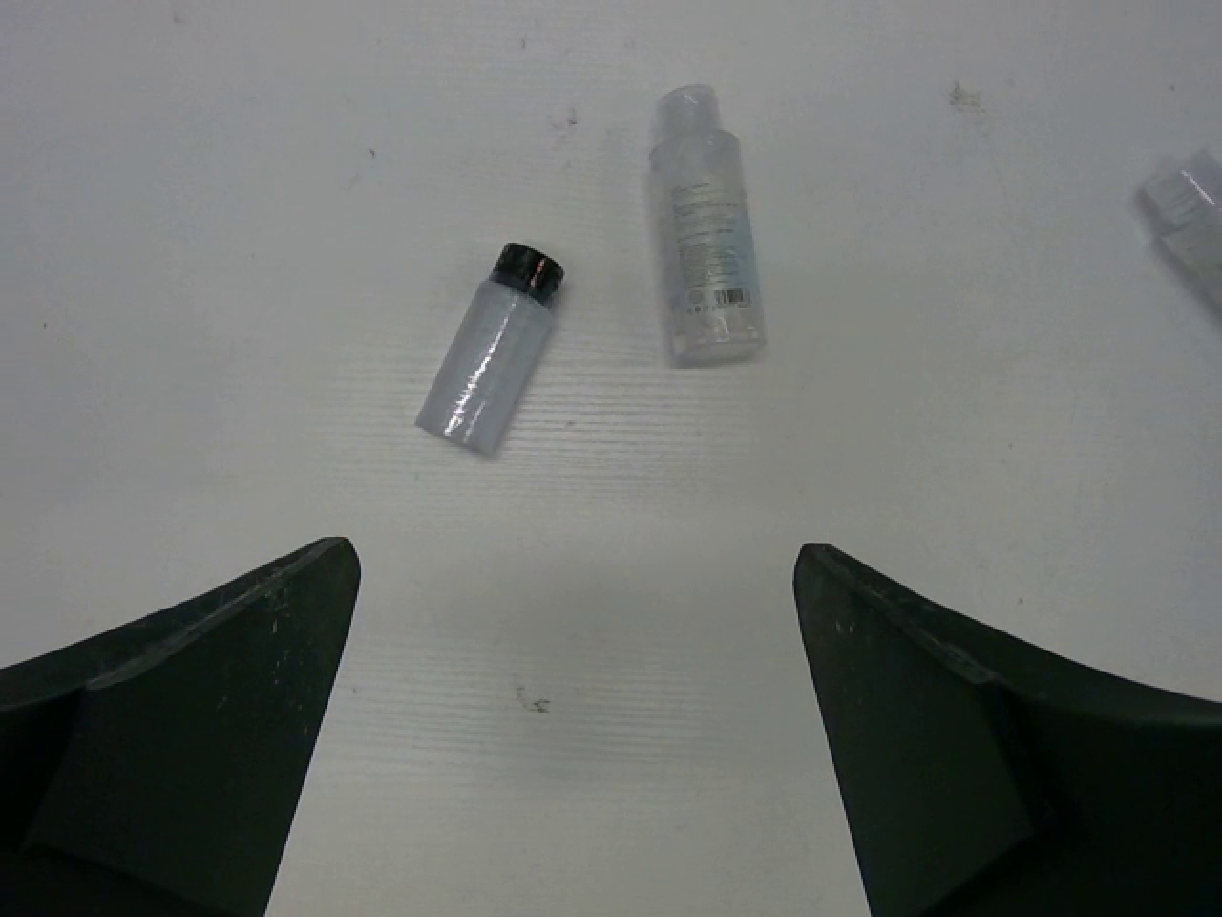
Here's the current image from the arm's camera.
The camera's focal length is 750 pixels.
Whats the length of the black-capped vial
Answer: 3.5 in or so.
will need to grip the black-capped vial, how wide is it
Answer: roughly 1.4 in
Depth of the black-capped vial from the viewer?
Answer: Close to 12.4 in.
